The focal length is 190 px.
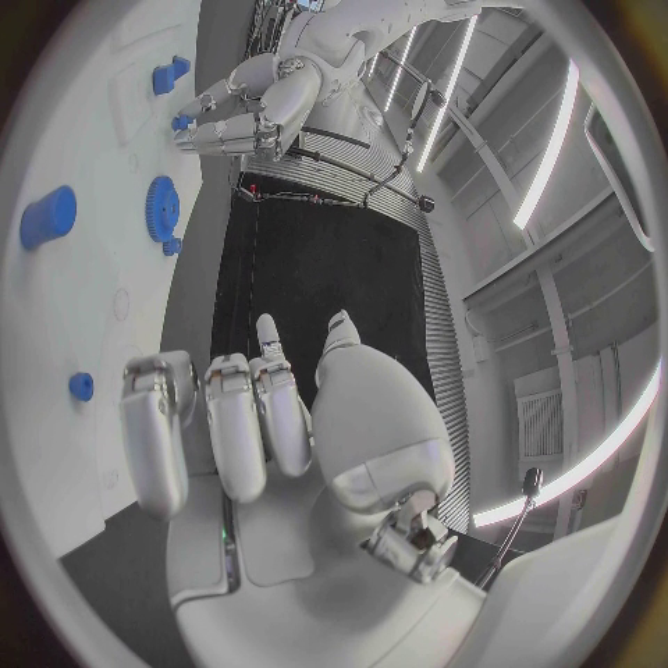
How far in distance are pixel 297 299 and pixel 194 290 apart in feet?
2.034

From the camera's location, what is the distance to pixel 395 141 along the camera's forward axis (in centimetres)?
205.5

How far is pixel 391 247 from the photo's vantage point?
1.245 metres

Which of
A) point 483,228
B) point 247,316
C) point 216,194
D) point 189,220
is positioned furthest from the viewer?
point 483,228

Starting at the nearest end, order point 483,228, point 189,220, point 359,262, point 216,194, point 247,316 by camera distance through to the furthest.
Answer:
point 189,220 → point 216,194 → point 247,316 → point 359,262 → point 483,228

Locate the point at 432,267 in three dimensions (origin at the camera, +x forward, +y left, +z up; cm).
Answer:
(160.6, -100.1, 50.5)

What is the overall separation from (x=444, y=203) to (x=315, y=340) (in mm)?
2661

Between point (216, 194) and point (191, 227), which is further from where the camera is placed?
point (216, 194)

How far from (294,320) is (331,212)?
2.013 ft

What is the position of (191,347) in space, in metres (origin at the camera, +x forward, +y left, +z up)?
(0.333, 0.285, -0.023)

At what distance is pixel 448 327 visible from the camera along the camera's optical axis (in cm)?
152.7

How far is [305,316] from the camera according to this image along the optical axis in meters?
0.939

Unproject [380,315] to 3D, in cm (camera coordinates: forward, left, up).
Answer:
(112.0, -32.1, 8.9)

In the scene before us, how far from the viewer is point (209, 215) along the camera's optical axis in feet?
1.221

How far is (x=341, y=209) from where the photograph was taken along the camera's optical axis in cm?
111.3

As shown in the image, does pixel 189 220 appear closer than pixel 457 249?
Yes

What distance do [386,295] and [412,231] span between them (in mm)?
616

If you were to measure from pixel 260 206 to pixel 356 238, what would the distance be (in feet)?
1.971

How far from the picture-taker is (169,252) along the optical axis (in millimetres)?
182

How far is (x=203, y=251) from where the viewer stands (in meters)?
0.373

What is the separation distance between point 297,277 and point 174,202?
80.4cm

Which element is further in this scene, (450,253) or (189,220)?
(450,253)

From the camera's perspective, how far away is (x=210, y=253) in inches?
17.13
